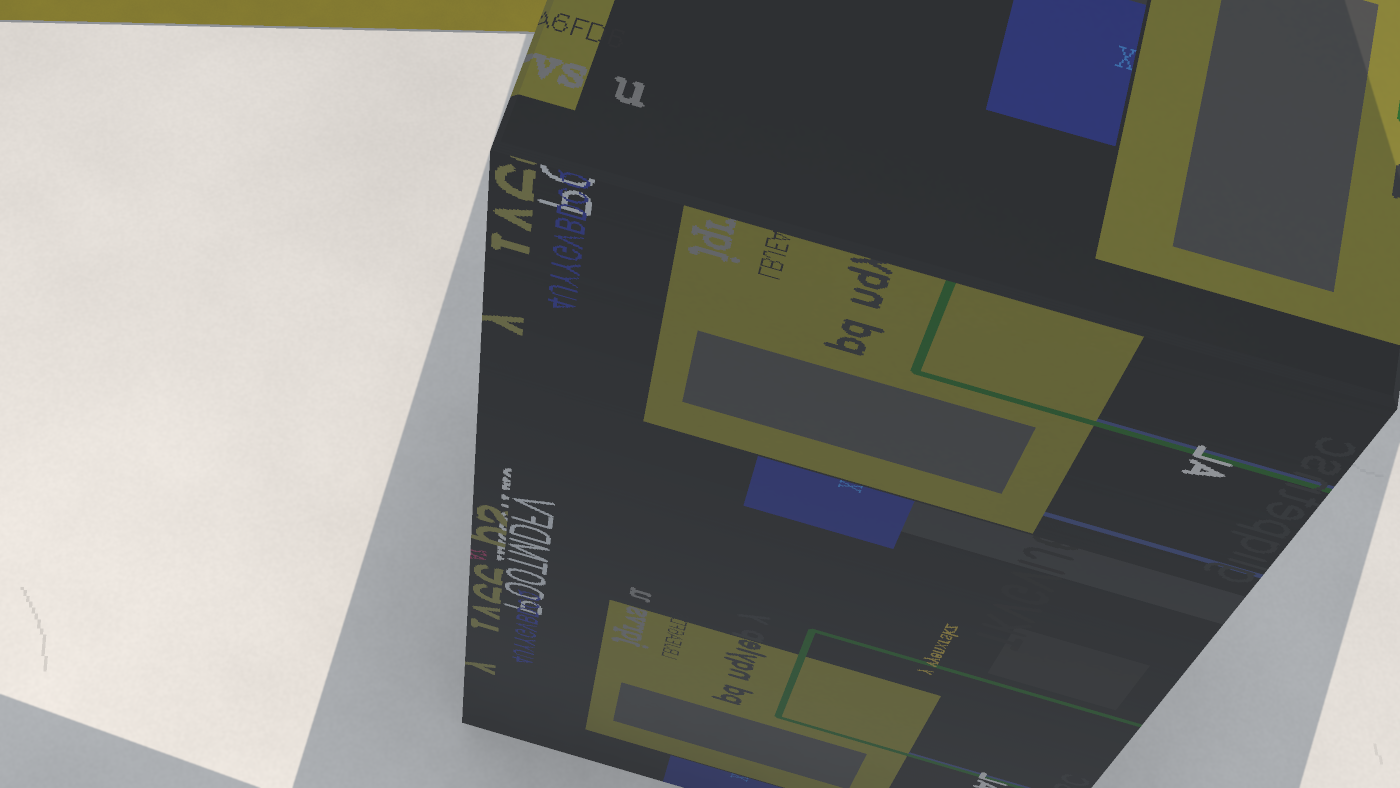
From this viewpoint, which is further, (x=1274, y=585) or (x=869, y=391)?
(x=1274, y=585)

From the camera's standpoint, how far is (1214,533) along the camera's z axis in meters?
0.26

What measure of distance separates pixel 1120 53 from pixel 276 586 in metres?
0.19

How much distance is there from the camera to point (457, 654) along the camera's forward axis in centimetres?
37.9

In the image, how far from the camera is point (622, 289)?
244 millimetres

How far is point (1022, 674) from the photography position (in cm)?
30.1

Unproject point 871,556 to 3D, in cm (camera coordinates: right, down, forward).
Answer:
(2.1, 2.0, 28.3)

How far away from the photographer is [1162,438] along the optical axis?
0.24 m

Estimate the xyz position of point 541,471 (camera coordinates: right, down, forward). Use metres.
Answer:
(-0.019, 0.010, 0.287)

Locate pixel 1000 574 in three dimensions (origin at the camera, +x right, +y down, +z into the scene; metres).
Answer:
(0.036, 0.022, 0.278)

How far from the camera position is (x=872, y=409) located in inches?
9.92

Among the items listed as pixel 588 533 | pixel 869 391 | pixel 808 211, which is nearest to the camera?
pixel 808 211

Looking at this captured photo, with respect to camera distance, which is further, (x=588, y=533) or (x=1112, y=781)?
(x=1112, y=781)

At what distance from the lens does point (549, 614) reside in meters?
0.33

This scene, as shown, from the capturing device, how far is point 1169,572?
266 millimetres

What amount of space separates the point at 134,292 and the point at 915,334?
20.6 centimetres

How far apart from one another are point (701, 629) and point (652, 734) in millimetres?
45

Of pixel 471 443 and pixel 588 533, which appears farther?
pixel 471 443

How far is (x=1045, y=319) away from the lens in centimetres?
22.8

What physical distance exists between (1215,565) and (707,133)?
3.12 inches

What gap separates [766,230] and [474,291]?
18.9cm

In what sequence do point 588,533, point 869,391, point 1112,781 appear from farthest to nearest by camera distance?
point 1112,781, point 588,533, point 869,391

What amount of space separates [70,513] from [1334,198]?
0.23 meters
